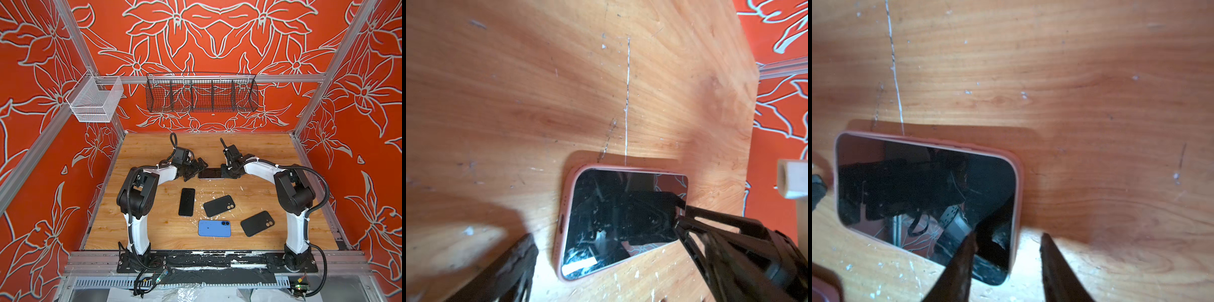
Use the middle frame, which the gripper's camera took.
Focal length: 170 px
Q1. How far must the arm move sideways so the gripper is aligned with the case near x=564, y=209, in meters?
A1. Estimate: 0.034 m to the left.

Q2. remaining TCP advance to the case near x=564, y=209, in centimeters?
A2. 2.0 cm in the pointing direction.

